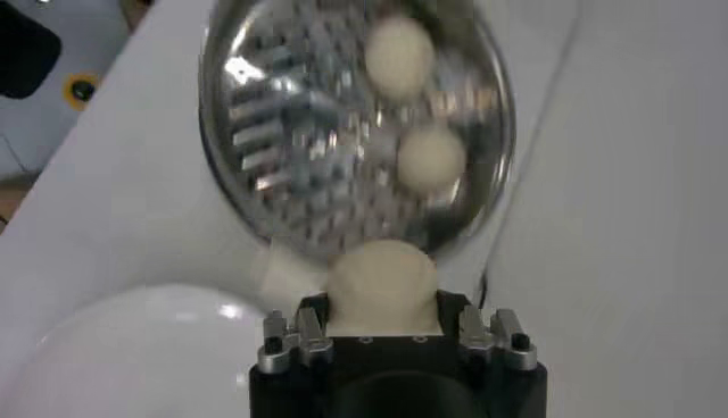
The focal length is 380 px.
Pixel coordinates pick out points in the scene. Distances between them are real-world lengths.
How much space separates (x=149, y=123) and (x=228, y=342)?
28.3 centimetres

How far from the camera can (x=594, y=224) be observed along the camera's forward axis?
22.74 inches

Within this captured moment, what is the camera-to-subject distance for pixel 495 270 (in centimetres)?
62.2

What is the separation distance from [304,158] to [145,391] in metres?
0.328

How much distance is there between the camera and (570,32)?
0.714 metres

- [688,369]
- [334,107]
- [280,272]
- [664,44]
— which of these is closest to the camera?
[280,272]

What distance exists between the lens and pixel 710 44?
1.837 feet

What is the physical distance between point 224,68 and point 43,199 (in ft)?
0.853

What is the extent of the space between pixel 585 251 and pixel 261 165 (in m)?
0.504

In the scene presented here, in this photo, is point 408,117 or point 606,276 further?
point 606,276

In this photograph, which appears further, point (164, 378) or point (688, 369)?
point (688, 369)

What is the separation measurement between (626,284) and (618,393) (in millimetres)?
157

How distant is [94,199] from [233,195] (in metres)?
0.207

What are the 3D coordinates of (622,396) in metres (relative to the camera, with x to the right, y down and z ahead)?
(0.365, 0.258, 0.529)

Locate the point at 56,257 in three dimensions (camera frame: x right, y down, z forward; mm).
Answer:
(-341, 45, 407)

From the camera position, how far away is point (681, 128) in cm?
55.9

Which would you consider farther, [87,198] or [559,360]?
[559,360]

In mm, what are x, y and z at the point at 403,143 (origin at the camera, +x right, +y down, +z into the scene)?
(38, -75, 392)

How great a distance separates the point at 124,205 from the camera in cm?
43.4

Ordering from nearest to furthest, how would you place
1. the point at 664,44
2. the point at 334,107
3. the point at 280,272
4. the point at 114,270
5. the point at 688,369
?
1. the point at 280,272
2. the point at 334,107
3. the point at 114,270
4. the point at 688,369
5. the point at 664,44

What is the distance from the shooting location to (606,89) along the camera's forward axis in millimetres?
594

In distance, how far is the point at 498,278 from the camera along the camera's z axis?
2.037 feet

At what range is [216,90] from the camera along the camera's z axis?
0.336m
